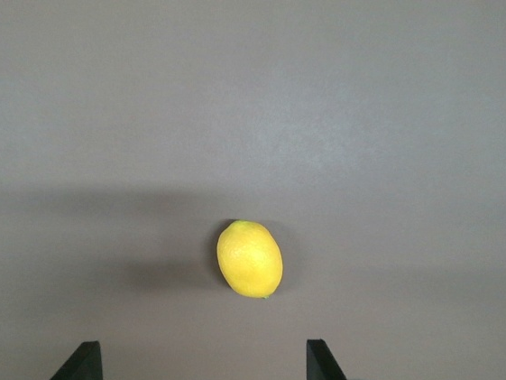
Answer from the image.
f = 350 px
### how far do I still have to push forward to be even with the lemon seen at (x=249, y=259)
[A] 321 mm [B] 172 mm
[B]

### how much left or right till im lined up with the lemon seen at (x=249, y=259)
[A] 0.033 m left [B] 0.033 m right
[B]

